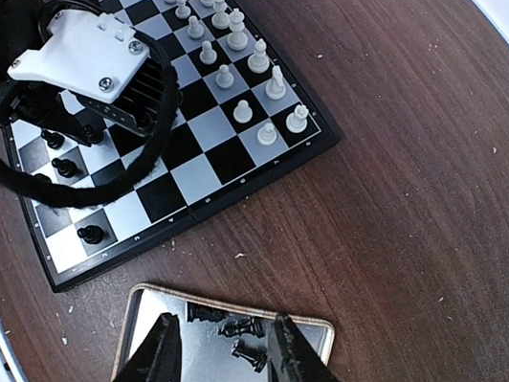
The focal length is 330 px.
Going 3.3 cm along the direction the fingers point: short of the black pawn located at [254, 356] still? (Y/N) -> Y
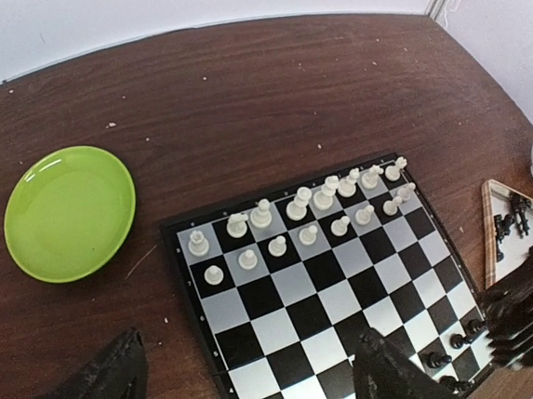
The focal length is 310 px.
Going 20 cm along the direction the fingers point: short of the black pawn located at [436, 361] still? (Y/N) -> N
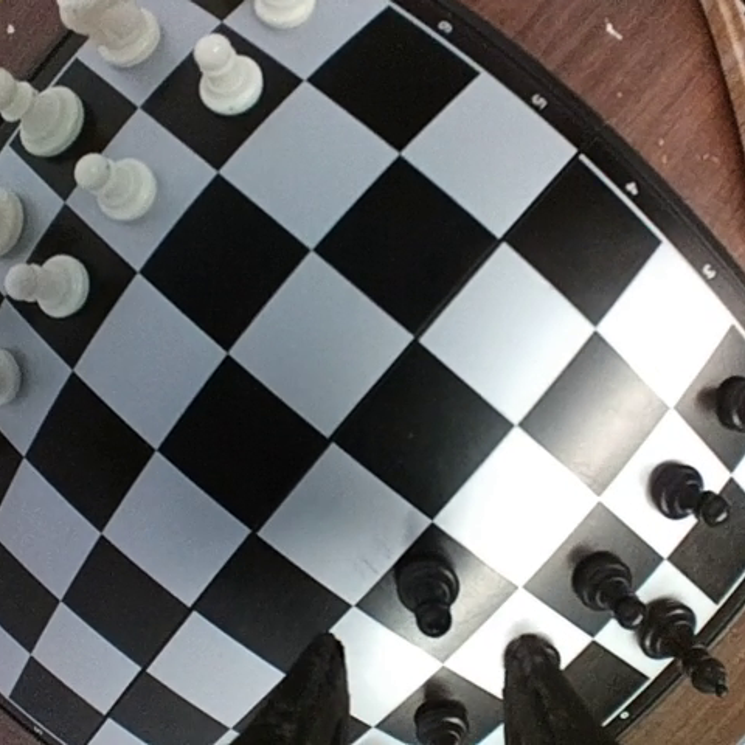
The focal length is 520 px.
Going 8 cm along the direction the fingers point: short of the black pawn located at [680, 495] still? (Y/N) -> N
